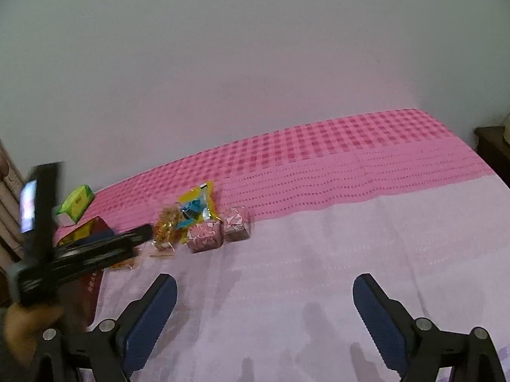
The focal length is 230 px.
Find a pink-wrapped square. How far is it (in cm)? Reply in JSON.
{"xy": [203, 237], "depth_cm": 30.7}
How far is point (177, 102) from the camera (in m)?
0.495
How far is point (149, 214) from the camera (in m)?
0.435
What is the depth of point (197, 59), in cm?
42.4
